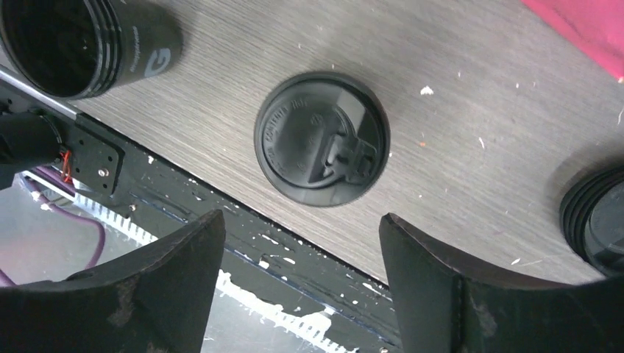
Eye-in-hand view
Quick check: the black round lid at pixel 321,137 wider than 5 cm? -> Yes
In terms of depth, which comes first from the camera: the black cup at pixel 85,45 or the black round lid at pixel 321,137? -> The black round lid
